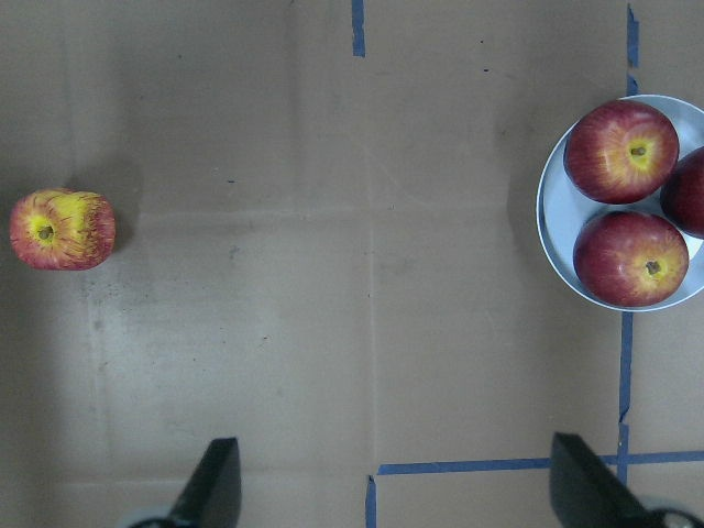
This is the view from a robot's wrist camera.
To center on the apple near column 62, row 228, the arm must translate left.
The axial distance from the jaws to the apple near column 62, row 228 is 0.22 m.
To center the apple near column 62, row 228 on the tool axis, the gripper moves 0.23 m to the left and 0.06 m up.
